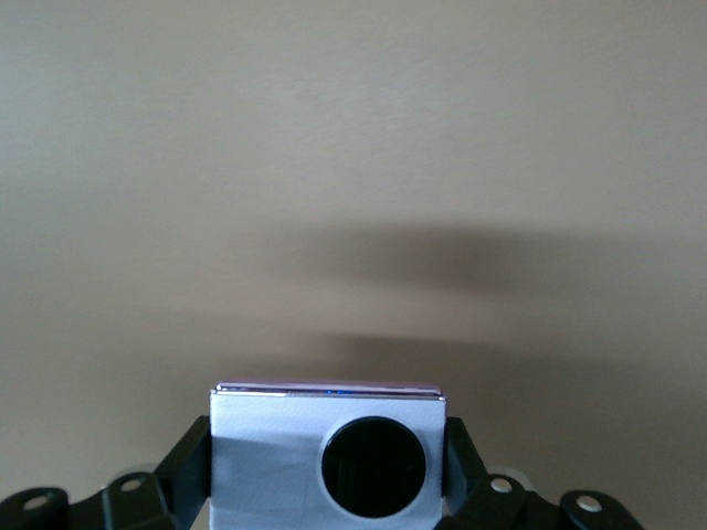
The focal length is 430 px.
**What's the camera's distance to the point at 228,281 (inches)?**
approximately 9.5 inches

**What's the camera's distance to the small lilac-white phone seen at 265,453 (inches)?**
approximately 5.1 inches

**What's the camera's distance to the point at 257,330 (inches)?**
approximately 9.7 inches

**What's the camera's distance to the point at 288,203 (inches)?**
approximately 9.0 inches

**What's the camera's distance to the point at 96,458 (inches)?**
approximately 11.1 inches

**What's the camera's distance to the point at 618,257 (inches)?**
approximately 8.3 inches

